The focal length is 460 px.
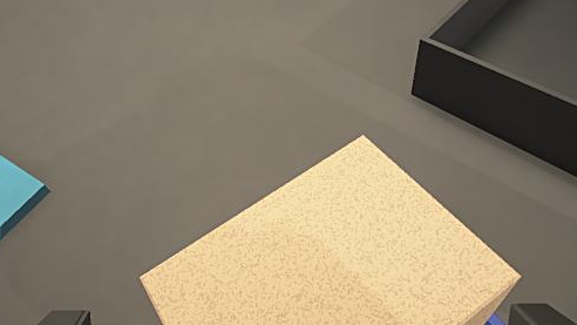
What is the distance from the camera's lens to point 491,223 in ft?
0.698

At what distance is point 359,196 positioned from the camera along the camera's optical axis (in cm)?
14.4

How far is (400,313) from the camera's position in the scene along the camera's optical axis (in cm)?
12.2

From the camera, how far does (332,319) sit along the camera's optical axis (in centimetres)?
12.3

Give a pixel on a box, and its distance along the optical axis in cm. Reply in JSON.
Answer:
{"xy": [330, 269], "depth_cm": 13.1}

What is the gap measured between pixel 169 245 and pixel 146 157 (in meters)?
0.059

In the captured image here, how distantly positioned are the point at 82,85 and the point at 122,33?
0.178ft

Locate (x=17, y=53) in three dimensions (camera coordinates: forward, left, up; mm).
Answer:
(325, 200, 80)

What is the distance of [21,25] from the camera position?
34.6 cm

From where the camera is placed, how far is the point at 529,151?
0.232 meters

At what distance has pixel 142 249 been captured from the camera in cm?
22.1

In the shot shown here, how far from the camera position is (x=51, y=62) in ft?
1.032

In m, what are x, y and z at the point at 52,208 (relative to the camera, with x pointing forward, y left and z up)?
(0.240, 0.127, -0.025)
